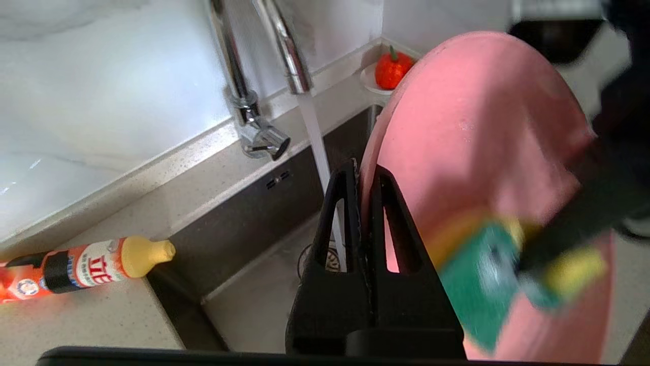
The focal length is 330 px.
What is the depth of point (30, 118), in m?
0.355
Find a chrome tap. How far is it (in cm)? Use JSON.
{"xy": [285, 45], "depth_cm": 26.4}
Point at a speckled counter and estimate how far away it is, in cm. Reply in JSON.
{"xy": [76, 325], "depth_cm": 38.5}
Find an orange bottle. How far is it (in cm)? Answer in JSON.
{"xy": [86, 265], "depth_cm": 38.1}
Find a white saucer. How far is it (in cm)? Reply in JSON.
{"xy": [374, 86], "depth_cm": 59.2}
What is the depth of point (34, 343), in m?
0.378
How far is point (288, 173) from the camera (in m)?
0.546
